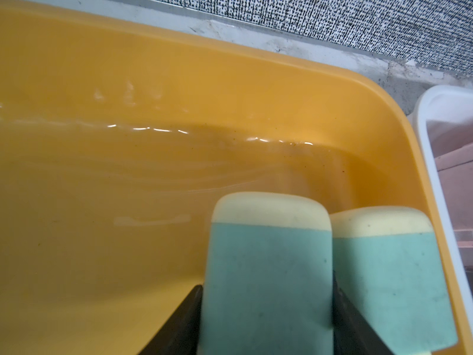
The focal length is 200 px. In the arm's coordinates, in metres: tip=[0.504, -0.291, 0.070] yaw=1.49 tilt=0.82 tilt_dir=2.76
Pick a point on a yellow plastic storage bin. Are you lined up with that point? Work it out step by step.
Yellow plastic storage bin: pixel (155, 92)
Where the gripper would land, going straight down: (262, 292)
Gap right in the picture ≈ -0.066 m
Gap up in the picture ≈ 0.110 m
Picture right, in the arm's axes = (cos(yaw), sin(yaw)) = (cos(1.49), sin(1.49)) = (0.081, 0.997)
Picture up, in the arm's axes = (-sin(yaw), cos(yaw)) = (-0.997, 0.081)
Move = gap right · picture right + gap up · picture up = -0.066 · (0.081, 0.997) + 0.110 · (-0.997, 0.081) = (-0.115, -0.057) m
New position = tip + move = (0.504, -0.291) + (-0.115, -0.057) = (0.389, -0.348) m
Distance to move = √((-0.115)² + (-0.057)²) = 0.128 m
Lined up (within 0.02 m)? 0.128 ≥ 0.02, so no
